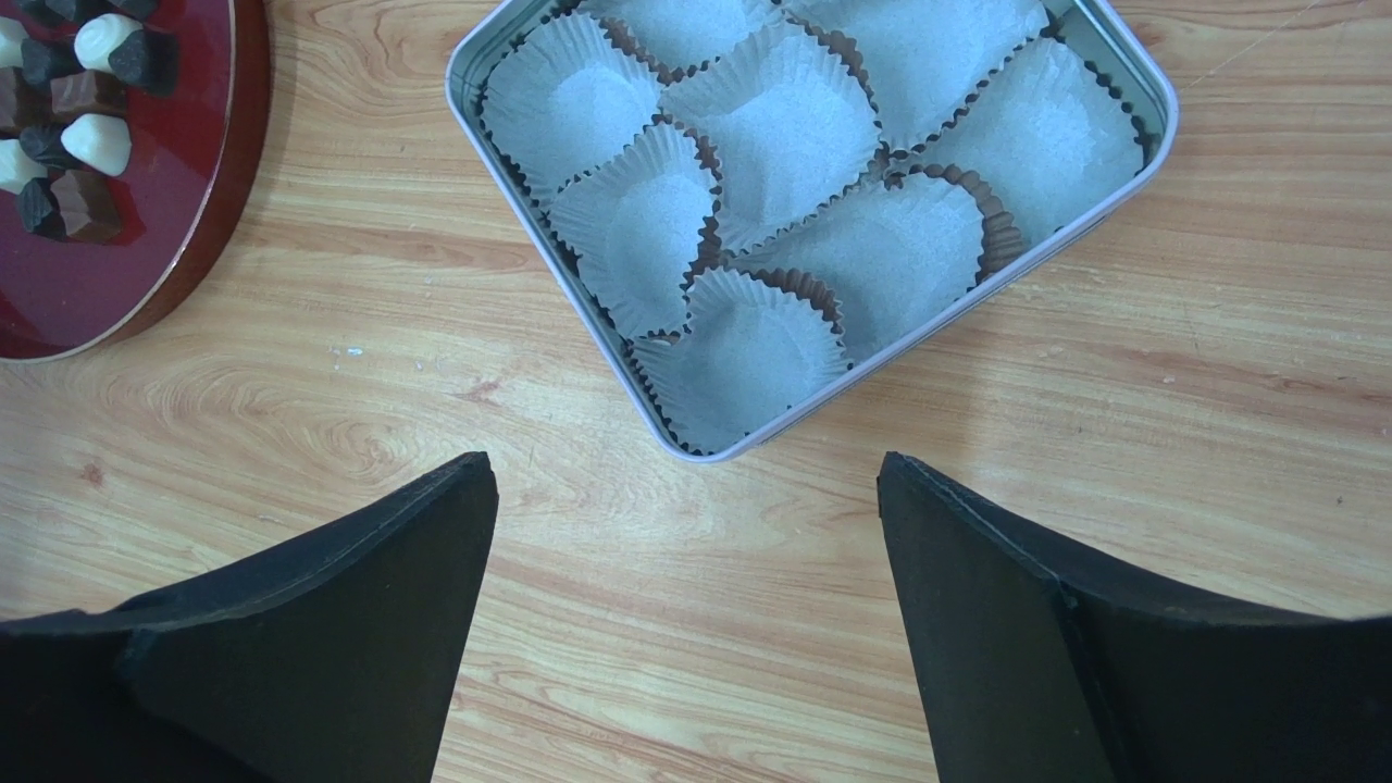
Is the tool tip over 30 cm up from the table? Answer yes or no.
No.

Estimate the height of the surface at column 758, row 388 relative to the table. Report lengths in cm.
2.3

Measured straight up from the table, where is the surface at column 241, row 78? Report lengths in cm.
2.2

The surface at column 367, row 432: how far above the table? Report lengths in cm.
0.0

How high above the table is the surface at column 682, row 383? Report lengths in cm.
2.3

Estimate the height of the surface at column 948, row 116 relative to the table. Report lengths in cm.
3.4

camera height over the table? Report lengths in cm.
28.1

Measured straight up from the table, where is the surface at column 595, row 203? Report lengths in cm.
3.1

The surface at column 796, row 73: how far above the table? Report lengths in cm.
2.4

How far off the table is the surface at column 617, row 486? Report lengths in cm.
0.0

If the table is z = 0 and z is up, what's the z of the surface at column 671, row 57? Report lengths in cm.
2.8

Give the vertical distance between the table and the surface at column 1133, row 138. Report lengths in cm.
3.1

